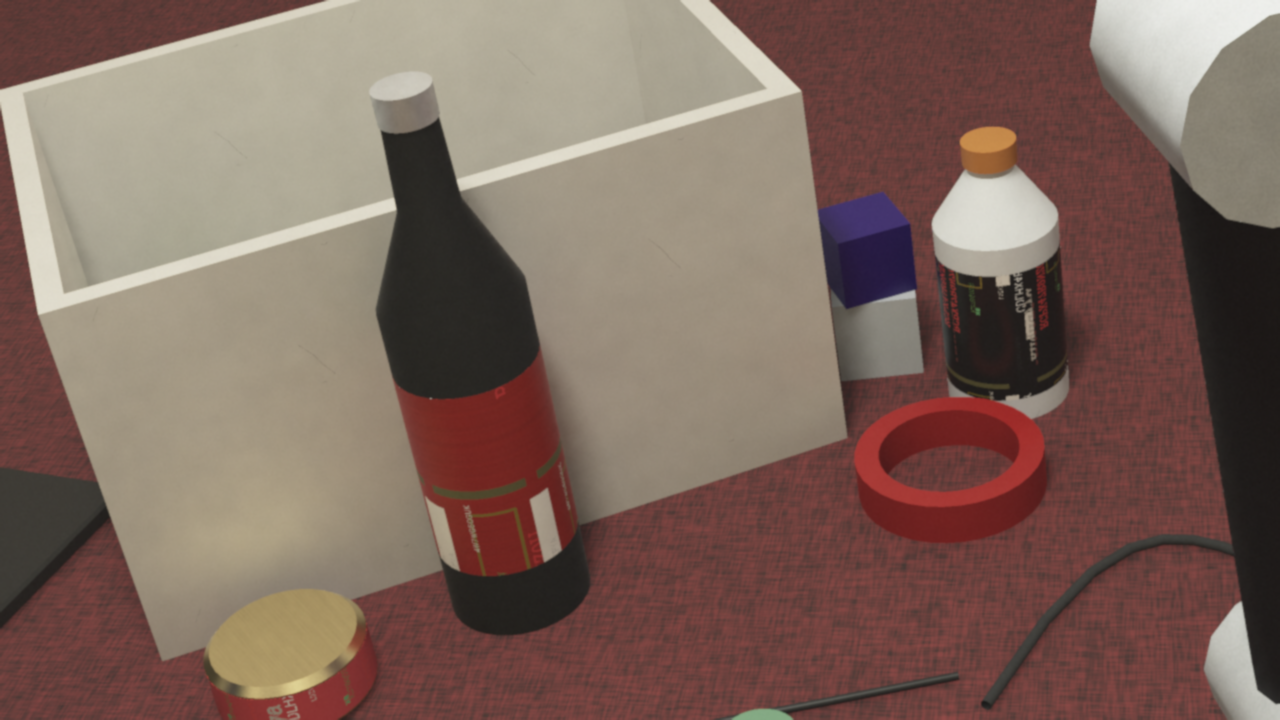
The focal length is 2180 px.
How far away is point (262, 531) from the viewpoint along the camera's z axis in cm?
115.5

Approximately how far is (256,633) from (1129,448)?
480 mm

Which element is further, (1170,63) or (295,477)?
(295,477)

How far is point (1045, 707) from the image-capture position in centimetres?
103.5

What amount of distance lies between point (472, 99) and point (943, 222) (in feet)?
1.140

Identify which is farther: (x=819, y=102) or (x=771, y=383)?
(x=819, y=102)

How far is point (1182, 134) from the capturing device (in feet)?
1.871

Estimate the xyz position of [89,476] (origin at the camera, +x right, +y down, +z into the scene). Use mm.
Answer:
(-338, 72, 1342)

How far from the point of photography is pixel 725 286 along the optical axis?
1.174 meters

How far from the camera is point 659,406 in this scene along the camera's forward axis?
1.197 m

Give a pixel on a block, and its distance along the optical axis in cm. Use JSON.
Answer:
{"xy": [878, 337], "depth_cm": 128.0}

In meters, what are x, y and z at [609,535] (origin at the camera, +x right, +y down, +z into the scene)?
(-0.017, 0.097, 1.205)

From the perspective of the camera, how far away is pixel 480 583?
1129 mm

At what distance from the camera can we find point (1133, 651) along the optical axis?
3.470 ft

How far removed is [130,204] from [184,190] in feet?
0.112

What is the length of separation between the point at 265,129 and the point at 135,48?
0.618 meters

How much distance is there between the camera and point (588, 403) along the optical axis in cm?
118.1

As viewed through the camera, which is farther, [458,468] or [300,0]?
[300,0]
